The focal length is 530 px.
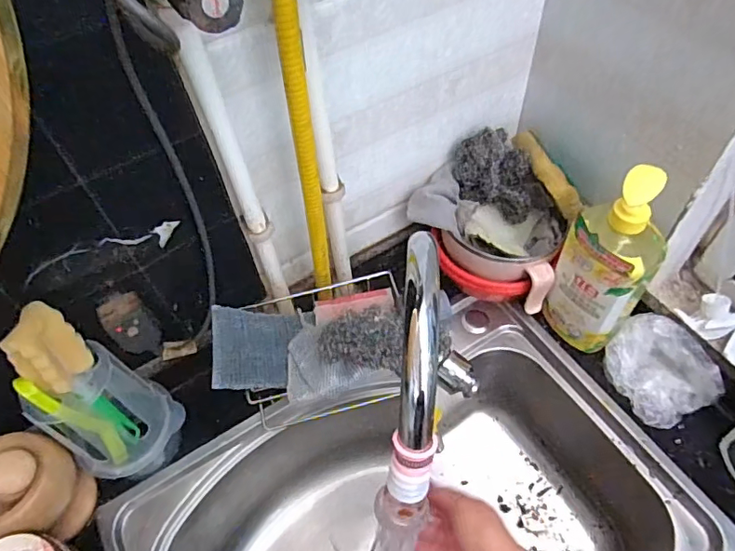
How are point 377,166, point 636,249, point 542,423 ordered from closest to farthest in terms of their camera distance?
point 636,249, point 377,166, point 542,423

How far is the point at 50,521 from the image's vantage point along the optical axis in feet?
1.745

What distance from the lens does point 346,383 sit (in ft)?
1.634

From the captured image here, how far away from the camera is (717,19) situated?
0.449 metres

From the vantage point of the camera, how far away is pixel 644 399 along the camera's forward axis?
2.085 feet

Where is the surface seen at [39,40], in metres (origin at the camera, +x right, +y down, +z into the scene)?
(-0.221, -0.158, 0.353)

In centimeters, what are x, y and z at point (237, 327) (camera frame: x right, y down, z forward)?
(-13.1, 5.2, 52.9)

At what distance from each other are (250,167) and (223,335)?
0.167m

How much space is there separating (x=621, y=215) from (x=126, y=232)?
48.5 centimetres

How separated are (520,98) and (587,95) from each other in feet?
0.354

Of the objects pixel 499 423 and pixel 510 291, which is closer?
pixel 510 291

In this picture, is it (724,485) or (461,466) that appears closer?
(724,485)

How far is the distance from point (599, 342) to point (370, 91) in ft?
1.337

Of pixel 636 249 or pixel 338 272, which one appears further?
pixel 338 272

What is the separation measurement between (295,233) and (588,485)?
536 millimetres

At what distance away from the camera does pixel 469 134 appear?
0.679 m

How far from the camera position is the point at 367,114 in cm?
57.5

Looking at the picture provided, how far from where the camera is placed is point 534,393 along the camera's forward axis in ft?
2.609

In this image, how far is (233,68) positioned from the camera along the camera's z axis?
442mm

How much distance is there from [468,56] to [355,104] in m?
0.147

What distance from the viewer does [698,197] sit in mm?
561

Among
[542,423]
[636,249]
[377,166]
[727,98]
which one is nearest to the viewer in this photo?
[727,98]

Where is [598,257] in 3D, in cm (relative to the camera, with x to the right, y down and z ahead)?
(24.3, -1.9, 55.3)
